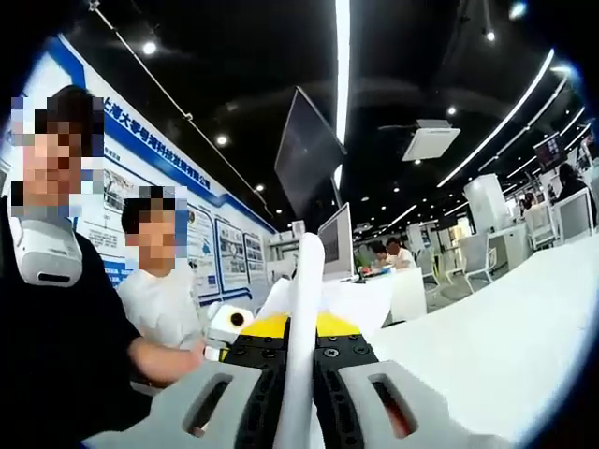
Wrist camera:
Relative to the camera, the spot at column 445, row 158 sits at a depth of 3299 mm.
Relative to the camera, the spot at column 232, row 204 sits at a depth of 3403 mm.
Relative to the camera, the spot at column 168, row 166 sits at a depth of 1728 mm.
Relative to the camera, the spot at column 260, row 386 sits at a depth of 55 mm.
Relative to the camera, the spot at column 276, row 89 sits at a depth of 1853 mm.
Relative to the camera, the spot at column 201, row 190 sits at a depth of 2405 mm.
